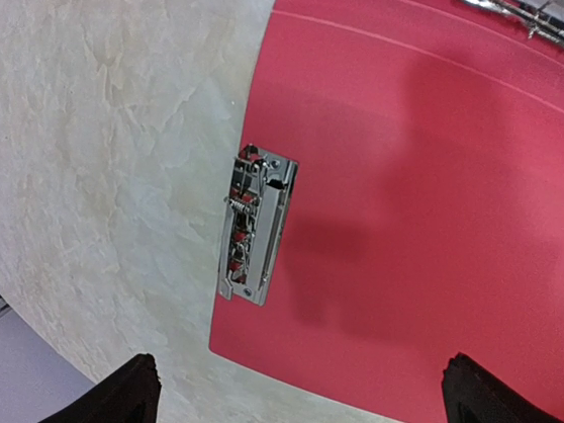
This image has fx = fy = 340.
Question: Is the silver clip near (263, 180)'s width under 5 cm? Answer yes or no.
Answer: yes

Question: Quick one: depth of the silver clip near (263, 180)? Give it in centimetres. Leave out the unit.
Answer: 17.5

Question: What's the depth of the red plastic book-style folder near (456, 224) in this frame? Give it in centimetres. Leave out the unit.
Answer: 15.6

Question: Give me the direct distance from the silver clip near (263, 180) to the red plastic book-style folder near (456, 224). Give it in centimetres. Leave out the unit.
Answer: 9.9

